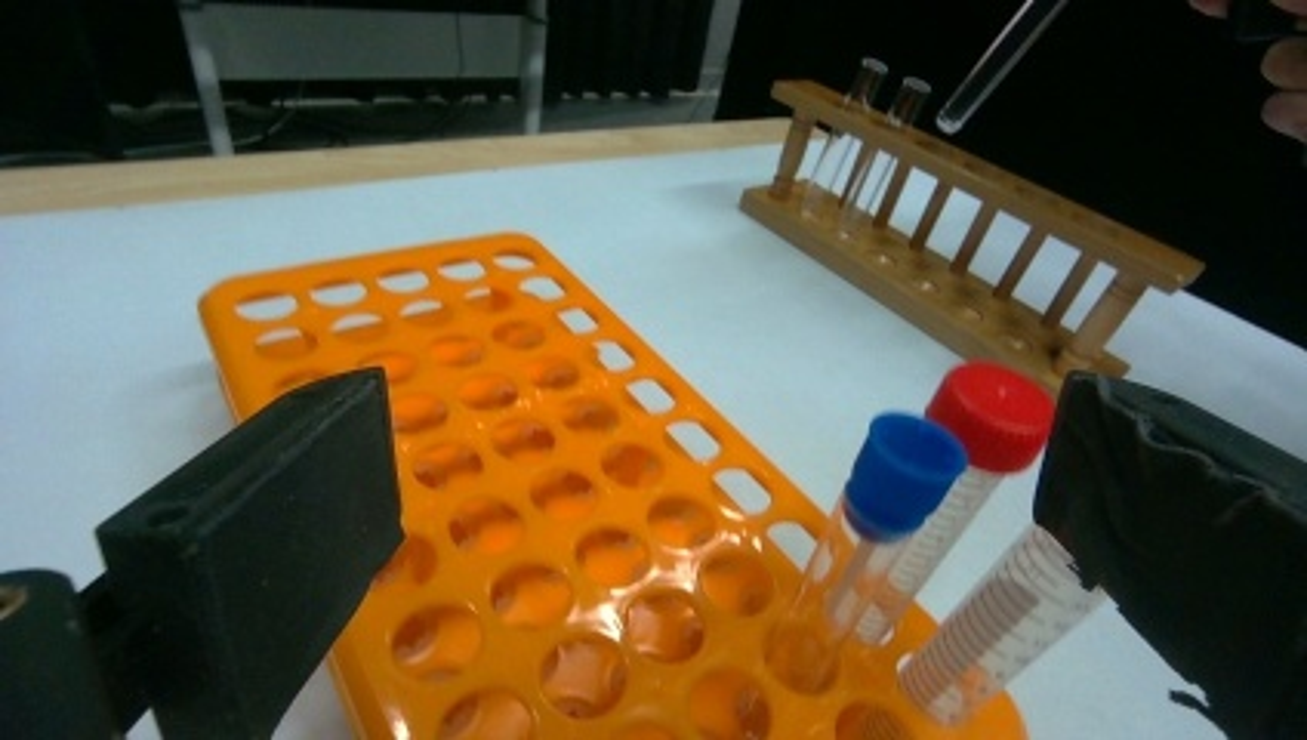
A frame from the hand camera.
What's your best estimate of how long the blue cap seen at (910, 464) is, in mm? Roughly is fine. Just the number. 22
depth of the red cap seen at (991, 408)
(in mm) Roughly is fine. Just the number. 119
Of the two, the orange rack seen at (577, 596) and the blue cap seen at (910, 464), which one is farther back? orange rack
